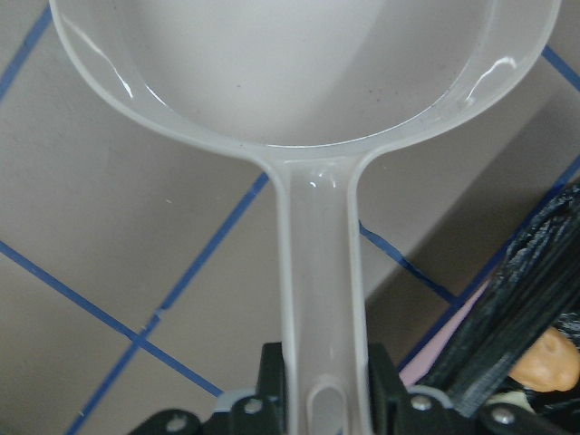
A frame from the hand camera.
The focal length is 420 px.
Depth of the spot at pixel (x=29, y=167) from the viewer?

Roughly 41.6 cm

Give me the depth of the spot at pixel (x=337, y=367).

Roughly 14.1 cm

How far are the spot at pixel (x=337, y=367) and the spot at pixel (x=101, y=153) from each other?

Roughly 35.4 cm

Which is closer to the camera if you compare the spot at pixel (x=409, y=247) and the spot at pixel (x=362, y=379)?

The spot at pixel (x=362, y=379)

